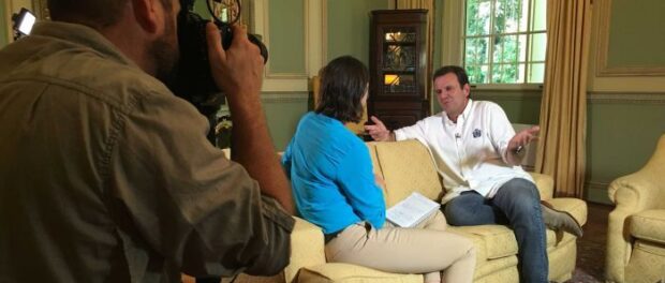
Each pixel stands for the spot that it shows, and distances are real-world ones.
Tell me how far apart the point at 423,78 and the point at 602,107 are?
153 cm

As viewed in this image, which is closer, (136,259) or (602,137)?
(136,259)

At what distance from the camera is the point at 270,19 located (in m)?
4.45

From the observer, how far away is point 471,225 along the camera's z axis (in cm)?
229

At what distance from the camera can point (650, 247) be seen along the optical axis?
7.64ft

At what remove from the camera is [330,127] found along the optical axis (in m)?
1.73

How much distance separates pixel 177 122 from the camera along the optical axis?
535 mm

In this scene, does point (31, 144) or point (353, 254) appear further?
point (353, 254)

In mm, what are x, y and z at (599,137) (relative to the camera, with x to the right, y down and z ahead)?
(2208, -31, 4195)

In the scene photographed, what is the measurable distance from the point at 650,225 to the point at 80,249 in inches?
96.2

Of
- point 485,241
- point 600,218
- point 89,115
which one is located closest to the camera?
point 89,115

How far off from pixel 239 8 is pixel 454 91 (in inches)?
71.8

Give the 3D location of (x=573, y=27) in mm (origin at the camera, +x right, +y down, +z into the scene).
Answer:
(1950, -925, 4102)

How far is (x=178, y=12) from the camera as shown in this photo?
65cm

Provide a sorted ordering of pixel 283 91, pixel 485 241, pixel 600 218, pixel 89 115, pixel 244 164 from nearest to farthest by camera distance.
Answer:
pixel 89 115 < pixel 244 164 < pixel 485 241 < pixel 600 218 < pixel 283 91

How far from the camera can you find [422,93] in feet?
15.7

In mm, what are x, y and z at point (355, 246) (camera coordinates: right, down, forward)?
(77, 351, 1700)

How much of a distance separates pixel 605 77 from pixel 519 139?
233 centimetres

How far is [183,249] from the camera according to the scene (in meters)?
0.55

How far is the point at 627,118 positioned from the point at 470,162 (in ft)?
7.50

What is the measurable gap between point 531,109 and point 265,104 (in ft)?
7.92

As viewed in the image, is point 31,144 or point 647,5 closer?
point 31,144

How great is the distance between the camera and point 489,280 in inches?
84.0
